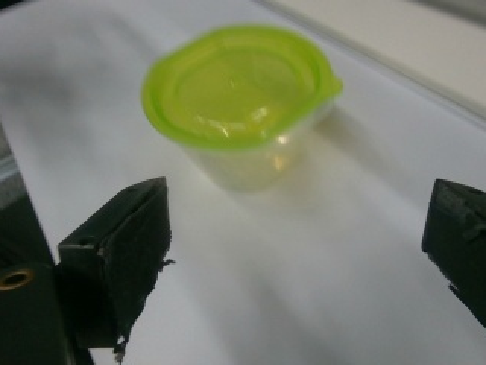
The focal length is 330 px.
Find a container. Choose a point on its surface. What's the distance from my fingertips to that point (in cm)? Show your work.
Where the fingertips would meet: at (289, 201), depth ≈ 11.2 cm
Container: at (240, 90), depth ≈ 19.5 cm
Ahead = object depth − fingertip depth = 19.5 − 11.2 = 8.3 cm
Right of the fingertips ≈ -2.2 cm
Down from the fingertips ≈ -6.0 cm
Total distance = √(ahead² + right² + down²) = √(8.3² + (-2.2)² + (-6.0)²) = 10.5 cm
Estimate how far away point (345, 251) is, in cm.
18.2
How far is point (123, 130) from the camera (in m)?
0.259
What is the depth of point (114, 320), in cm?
6.6
